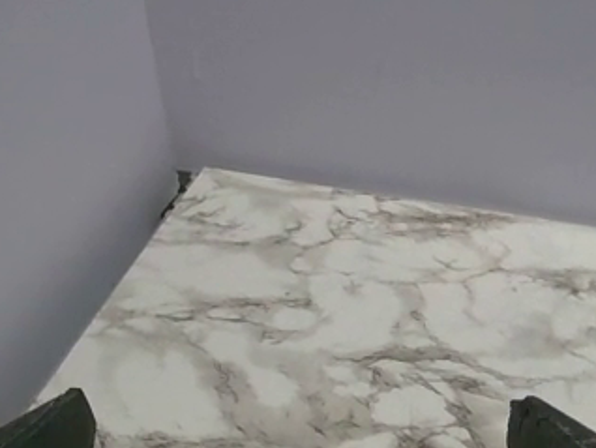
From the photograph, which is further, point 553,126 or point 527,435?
point 553,126

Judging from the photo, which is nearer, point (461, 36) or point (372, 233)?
point (461, 36)

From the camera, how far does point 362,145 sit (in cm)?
71.2

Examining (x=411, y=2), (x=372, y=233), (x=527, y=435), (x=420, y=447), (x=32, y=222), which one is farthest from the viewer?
(x=372, y=233)

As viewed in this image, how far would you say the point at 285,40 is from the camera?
67.7 centimetres

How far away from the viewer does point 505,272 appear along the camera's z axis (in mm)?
624

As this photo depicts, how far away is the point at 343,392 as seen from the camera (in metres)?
0.52

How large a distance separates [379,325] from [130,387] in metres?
0.20

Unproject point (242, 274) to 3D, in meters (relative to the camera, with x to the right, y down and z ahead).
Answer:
(-0.047, 0.044, 0.634)

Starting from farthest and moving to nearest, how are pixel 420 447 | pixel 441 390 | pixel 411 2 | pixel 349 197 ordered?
1. pixel 349 197
2. pixel 411 2
3. pixel 441 390
4. pixel 420 447

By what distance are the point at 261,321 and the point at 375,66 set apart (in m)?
0.25

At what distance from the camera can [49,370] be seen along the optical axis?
594 mm

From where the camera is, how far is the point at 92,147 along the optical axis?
0.64m

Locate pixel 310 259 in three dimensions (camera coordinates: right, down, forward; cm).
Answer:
(1.1, 3.2, 64.7)

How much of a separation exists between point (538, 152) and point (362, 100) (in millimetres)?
165

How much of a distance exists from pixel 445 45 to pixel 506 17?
2.17 inches

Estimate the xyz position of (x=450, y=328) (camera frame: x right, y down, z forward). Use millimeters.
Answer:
(121, 83, 572)

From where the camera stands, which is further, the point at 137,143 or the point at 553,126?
the point at 137,143

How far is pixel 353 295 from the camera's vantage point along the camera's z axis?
0.61 meters

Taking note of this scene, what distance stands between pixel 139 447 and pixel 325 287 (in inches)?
8.12

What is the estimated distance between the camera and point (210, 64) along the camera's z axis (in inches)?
28.08

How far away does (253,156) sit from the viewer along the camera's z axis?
2.480 ft

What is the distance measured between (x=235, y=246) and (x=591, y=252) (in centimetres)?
31.8
